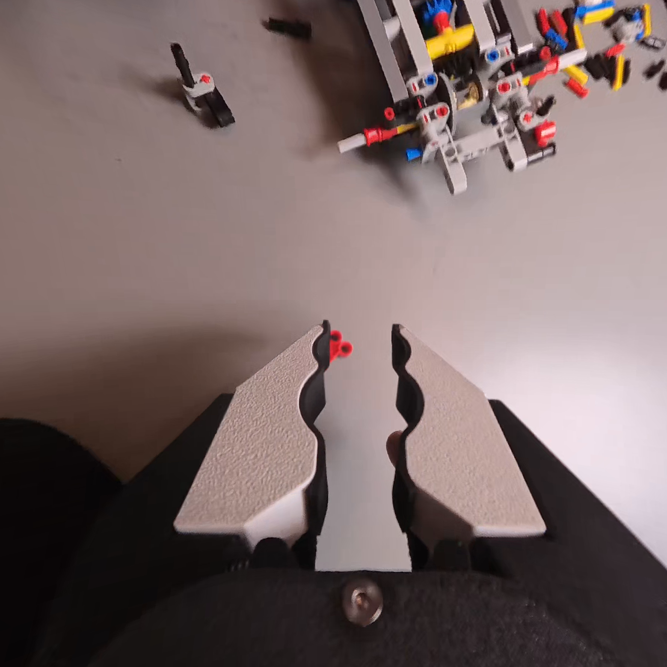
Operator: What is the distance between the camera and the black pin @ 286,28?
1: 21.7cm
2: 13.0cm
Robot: 1
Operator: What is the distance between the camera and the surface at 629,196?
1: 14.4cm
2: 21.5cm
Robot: 2
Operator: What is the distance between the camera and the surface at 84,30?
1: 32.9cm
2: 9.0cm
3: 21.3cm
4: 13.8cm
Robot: 3
